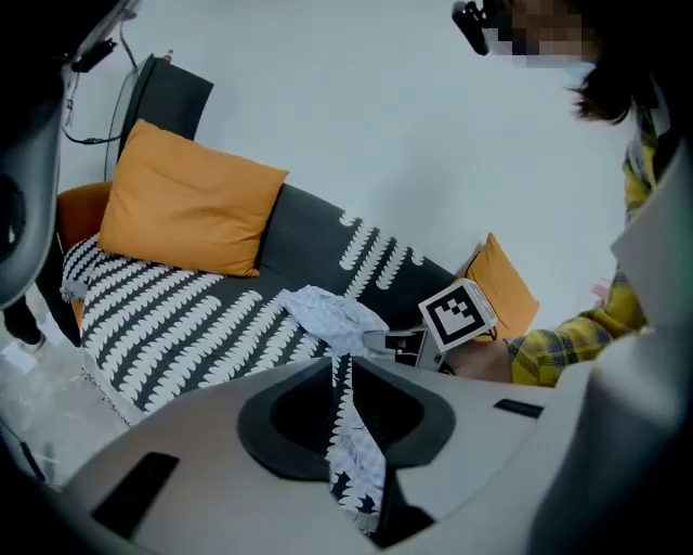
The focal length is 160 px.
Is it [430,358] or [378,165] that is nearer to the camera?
[430,358]

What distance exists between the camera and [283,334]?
1.223ft

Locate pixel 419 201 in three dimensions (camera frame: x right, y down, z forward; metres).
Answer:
(0.245, -0.257, 0.469)

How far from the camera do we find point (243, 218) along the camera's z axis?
40.1cm

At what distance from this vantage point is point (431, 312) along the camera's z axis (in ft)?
0.598

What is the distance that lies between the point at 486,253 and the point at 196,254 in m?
0.861

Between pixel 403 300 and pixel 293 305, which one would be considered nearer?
pixel 293 305

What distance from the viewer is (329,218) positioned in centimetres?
50.4

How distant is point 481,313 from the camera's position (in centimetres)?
14.5

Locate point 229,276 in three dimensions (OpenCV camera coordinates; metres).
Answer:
(-0.335, -0.010, 0.419)

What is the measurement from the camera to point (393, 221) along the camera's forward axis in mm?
513

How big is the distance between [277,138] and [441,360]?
773 millimetres

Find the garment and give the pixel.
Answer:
[330,313]

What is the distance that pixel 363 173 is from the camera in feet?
1.542

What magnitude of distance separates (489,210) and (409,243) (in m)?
0.311

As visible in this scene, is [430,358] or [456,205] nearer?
[430,358]

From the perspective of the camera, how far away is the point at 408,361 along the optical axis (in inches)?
8.30

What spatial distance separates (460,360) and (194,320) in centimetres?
48.0
